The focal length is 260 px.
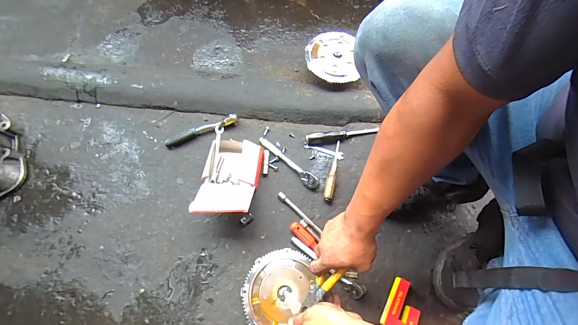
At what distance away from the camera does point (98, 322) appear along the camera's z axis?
0.576 metres

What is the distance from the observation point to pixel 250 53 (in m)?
0.837

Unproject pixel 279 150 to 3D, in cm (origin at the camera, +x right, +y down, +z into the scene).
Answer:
(-2.6, -3.3, 71.2)

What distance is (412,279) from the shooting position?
24.41 inches

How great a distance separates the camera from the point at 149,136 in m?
0.726

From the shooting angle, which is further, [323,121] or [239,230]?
[323,121]

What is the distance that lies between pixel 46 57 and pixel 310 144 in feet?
2.846

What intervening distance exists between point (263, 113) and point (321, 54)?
23.8 centimetres

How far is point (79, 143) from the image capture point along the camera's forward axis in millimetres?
721

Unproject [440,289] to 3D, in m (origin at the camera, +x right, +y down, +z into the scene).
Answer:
(0.339, 0.285, 0.586)

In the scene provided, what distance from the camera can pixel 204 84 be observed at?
75.0 cm

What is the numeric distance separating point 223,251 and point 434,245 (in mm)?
518

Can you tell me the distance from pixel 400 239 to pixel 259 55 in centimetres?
67.4

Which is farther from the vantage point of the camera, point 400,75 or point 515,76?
point 400,75

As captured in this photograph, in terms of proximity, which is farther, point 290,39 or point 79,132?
point 290,39

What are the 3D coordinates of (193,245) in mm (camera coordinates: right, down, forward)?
(-230, 201, 633)

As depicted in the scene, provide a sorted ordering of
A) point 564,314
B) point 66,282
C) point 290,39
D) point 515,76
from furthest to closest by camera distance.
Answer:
point 290,39 → point 66,282 → point 564,314 → point 515,76

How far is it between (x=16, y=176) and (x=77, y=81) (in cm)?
29.5

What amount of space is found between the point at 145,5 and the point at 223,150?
24.16 inches

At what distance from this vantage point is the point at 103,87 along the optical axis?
0.747 metres

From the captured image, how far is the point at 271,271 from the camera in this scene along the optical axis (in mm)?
594

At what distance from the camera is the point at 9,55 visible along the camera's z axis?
32.76 inches

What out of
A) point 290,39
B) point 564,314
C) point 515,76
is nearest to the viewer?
point 515,76
